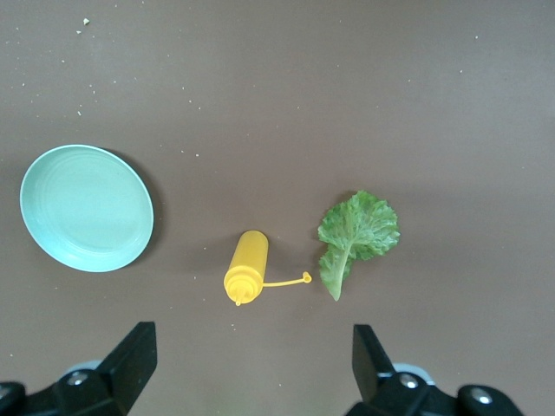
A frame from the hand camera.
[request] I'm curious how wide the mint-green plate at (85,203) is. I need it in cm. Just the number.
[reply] 19.7
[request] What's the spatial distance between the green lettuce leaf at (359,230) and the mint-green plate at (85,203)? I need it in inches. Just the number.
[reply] 16.7
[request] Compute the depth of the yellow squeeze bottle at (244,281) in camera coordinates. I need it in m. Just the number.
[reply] 0.391
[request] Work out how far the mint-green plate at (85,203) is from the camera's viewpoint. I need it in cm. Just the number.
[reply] 51.8
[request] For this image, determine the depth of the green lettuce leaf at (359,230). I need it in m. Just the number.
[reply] 0.511
